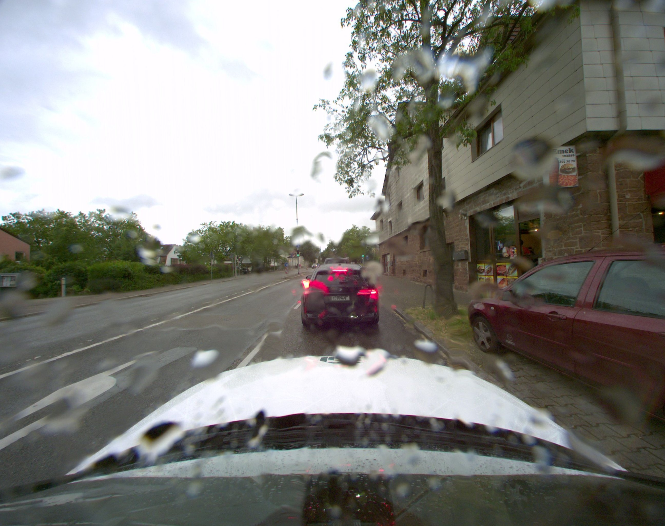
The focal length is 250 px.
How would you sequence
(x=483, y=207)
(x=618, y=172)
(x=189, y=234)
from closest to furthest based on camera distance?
(x=618, y=172) → (x=483, y=207) → (x=189, y=234)

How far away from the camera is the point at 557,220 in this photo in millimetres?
5988

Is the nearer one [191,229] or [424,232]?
[424,232]

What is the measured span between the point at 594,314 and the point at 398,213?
17467 mm

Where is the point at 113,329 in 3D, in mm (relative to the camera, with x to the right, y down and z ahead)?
(-5503, 1639, 6115)

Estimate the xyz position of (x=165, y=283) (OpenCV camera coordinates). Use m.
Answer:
(-14.53, 1.83, 21.06)

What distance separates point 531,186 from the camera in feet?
22.0

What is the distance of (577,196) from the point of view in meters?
5.49

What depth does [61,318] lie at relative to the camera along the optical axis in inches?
330

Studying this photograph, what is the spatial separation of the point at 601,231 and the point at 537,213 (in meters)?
1.55

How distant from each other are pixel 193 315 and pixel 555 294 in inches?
327

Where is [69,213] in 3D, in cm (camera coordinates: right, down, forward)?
(-5827, -1039, 5425)

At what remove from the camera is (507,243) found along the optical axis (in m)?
9.74

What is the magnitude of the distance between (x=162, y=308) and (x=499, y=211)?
41.2 ft

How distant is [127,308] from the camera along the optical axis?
9878 mm

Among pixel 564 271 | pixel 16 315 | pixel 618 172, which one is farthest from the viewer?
pixel 16 315

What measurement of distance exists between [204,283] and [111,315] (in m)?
15.3

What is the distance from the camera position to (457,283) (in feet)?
35.0

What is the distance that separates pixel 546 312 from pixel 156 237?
51.9m

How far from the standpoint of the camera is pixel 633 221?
528 centimetres

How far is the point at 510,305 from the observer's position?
3.24 meters

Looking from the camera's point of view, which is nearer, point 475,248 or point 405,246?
point 475,248

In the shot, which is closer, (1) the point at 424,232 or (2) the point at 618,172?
(2) the point at 618,172
